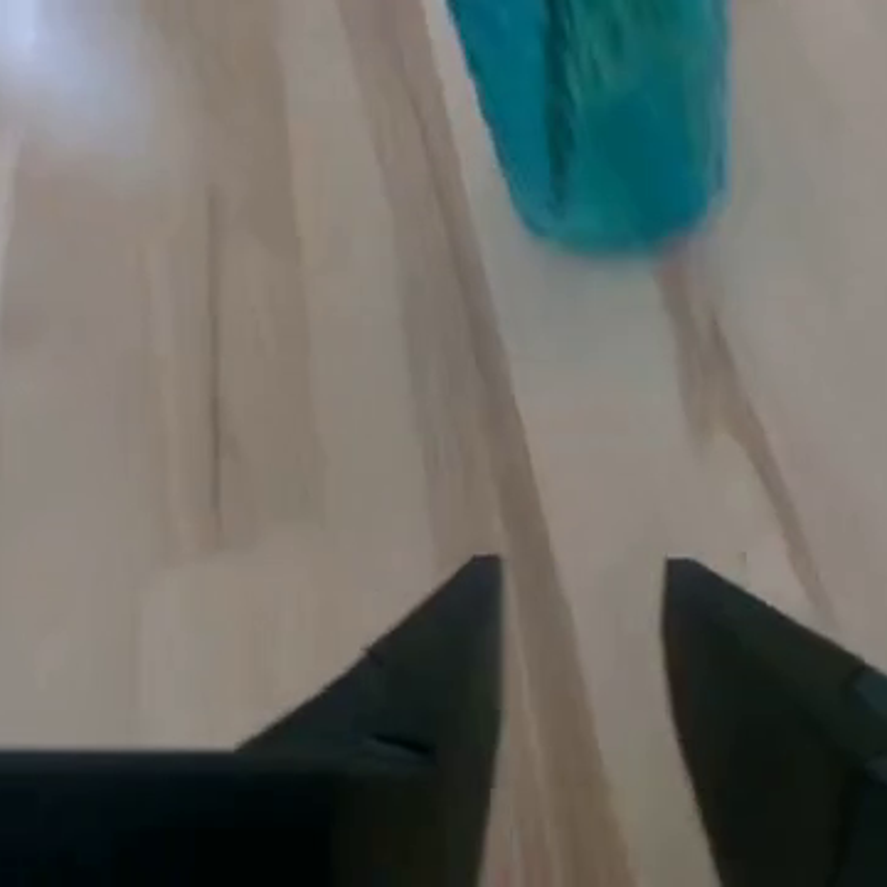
Query: Needed: the hand-frame displacement taking the fingertips to the teal vase located at (599, 72).
Result: 6 millimetres to the right, 70 millimetres up and 67 millimetres forward.
